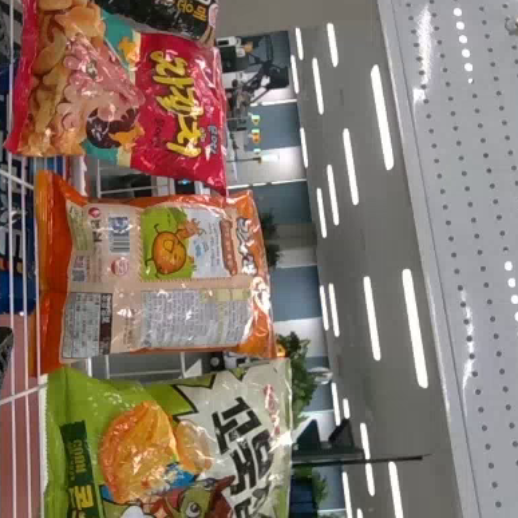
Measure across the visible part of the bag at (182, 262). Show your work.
Physical span ≈ 21.7 cm
Edge pixels: (41, 272), (264, 257)
Span in pixels = sqrt((264 - 41)^2 + (272 - 257)^2) = 224 px
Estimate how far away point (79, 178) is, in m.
0.565
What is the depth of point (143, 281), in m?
0.448
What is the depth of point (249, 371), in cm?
51.1
